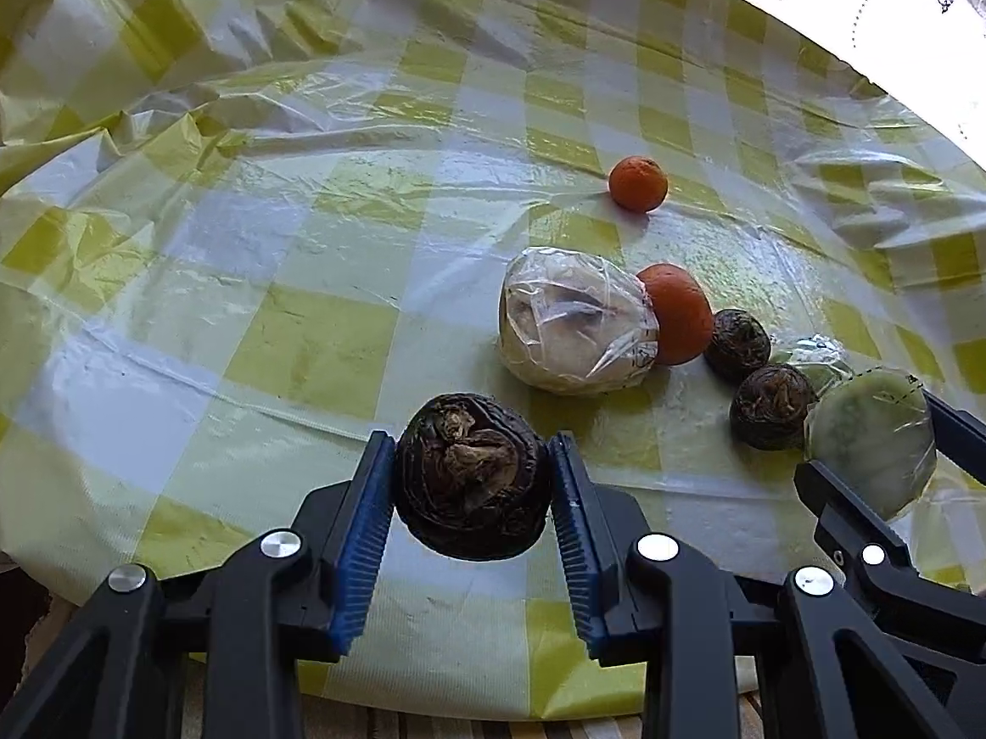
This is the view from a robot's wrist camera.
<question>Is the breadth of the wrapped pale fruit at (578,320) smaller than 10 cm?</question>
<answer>Yes</answer>
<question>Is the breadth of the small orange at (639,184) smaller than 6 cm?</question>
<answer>Yes</answer>
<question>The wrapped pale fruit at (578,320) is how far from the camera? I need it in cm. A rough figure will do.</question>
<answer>19 cm</answer>
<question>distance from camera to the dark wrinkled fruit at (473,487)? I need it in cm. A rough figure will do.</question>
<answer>10 cm</answer>
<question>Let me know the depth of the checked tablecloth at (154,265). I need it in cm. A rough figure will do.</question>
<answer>19 cm</answer>
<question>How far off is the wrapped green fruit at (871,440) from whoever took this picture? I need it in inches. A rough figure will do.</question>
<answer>6 in</answer>
